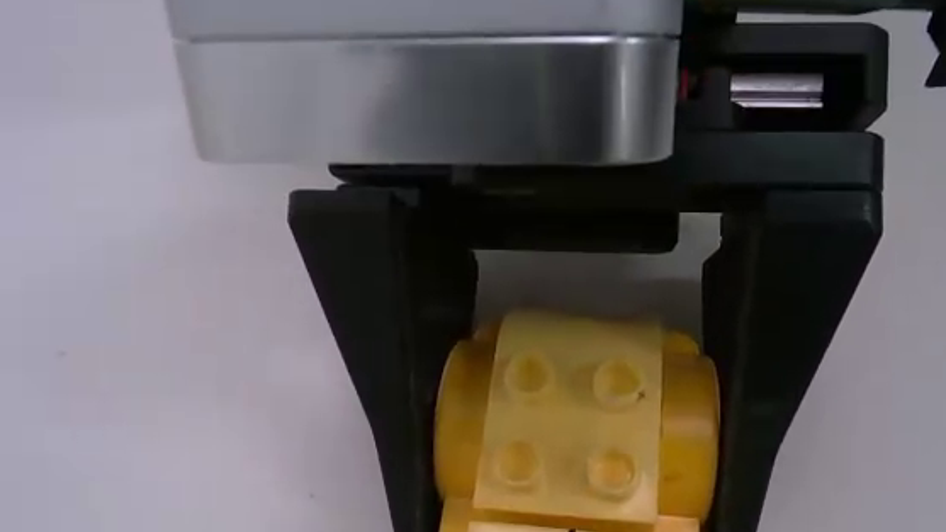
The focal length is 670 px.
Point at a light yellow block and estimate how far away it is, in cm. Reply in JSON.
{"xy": [569, 439], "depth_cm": 12.0}
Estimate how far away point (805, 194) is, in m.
0.098
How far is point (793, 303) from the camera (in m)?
0.105
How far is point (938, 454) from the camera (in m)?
0.156
